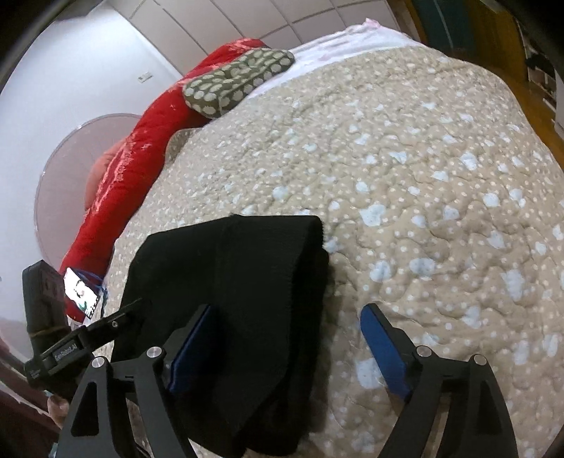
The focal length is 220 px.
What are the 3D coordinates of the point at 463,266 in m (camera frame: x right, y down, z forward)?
(0.097, 0.009, 0.087)

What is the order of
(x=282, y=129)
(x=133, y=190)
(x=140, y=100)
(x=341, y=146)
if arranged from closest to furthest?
1. (x=341, y=146)
2. (x=282, y=129)
3. (x=133, y=190)
4. (x=140, y=100)

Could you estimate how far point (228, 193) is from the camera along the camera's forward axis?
0.256 meters

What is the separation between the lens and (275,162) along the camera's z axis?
23.7 centimetres

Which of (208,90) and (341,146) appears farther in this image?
(208,90)

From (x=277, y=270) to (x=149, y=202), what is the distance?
1.734 ft

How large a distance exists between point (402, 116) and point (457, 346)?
206 millimetres

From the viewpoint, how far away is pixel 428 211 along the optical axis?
112mm

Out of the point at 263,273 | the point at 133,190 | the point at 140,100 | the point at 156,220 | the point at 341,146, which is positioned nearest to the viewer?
the point at 263,273

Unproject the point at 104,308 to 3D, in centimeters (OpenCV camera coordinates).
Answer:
(-38.0, 12.5, 33.5)

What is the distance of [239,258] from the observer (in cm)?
10.9

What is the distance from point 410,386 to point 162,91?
2.490m

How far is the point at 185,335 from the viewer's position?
0.263 feet

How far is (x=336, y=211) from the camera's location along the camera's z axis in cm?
15.2

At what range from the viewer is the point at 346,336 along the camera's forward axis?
10.7 cm

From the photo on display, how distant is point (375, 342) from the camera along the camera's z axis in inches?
3.32

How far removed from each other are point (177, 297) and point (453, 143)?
0.240 meters

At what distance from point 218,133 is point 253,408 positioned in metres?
0.500

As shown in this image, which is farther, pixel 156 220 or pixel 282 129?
pixel 156 220

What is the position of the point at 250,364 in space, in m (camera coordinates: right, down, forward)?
(-0.014, 0.051, 0.087)

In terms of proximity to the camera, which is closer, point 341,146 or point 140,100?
point 341,146

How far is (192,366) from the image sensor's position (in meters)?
0.075

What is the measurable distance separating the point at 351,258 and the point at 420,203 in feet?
0.195
